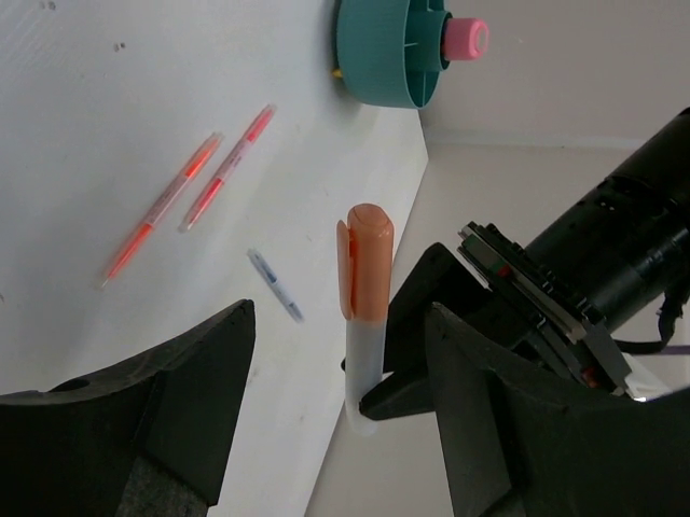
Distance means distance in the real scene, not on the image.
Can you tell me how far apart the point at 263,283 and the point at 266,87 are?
0.196m

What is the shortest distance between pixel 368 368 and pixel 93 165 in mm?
213

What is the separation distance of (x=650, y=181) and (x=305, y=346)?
1.484 feet

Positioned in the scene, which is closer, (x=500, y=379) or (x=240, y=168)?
(x=500, y=379)

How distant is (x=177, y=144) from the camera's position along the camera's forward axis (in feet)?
1.030

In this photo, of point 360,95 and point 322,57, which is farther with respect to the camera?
point 360,95

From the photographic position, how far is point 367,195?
0.649 meters

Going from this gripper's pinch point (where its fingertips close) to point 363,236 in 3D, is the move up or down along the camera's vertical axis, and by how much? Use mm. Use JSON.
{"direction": "up", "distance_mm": 26}

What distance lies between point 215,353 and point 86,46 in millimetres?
232

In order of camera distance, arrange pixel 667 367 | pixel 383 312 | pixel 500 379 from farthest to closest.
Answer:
pixel 667 367 > pixel 383 312 > pixel 500 379

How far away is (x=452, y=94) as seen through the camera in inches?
31.50

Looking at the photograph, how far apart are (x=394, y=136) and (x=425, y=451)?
513 millimetres

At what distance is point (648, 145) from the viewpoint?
19.9cm

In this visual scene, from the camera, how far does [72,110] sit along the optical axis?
0.243 meters

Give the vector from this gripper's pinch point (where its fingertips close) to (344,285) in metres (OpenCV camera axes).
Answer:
(0.002, -0.008, 0.011)

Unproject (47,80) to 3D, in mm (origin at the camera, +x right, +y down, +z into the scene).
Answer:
(-168, -96, 229)

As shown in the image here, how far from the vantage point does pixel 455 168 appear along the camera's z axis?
2.905 ft

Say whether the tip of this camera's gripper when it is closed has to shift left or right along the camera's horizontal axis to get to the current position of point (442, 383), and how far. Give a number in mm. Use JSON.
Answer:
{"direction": "right", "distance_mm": 31}

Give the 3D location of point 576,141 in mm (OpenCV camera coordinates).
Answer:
(425, -218, 805)

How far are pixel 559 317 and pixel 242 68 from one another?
320 mm

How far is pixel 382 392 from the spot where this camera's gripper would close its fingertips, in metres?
0.057

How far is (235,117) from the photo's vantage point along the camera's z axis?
0.363m

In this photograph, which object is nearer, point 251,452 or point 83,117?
point 83,117

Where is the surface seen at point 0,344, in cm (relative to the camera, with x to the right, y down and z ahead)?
(-19.7, 4.9, 23.3)

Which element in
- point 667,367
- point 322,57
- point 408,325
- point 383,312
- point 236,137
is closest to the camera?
point 383,312

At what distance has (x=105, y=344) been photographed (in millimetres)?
292

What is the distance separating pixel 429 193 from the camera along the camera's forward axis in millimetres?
880
